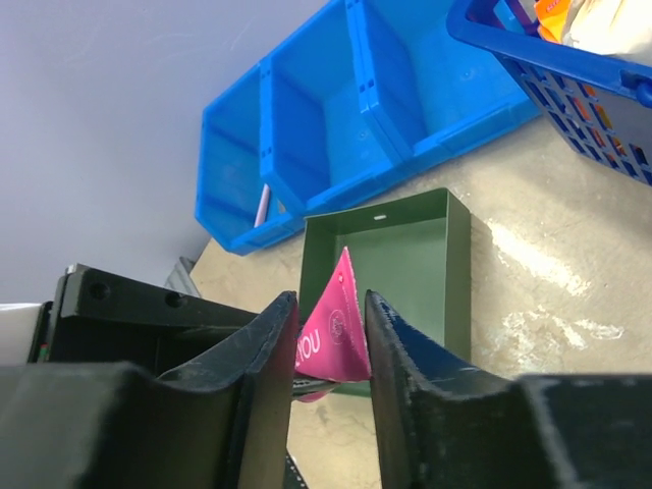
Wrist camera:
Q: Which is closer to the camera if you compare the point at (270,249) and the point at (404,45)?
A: point at (404,45)
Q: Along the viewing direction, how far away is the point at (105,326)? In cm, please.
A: 17.6
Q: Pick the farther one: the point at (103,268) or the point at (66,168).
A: point at (103,268)
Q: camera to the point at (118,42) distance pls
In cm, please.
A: 54.1
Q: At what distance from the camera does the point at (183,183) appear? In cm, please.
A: 69.4
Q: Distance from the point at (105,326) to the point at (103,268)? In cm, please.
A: 60.2
